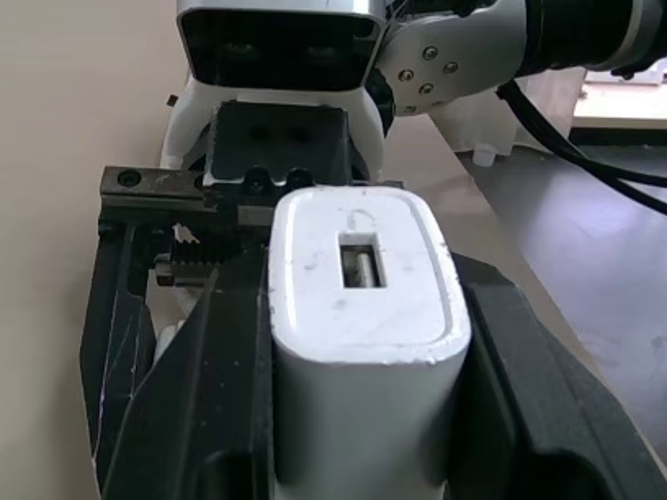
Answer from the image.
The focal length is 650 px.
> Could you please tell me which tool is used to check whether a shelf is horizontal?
A spirit level
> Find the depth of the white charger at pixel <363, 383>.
6.9 centimetres.
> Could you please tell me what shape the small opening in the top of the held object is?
The small opening is rectangular.
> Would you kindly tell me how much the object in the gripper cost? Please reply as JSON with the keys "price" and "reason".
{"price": null, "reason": "I can't tell what the object cost from a photo."}
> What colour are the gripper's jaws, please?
The gripper's jaws are black.
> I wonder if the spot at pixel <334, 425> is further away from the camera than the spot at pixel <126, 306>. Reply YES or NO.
NO.
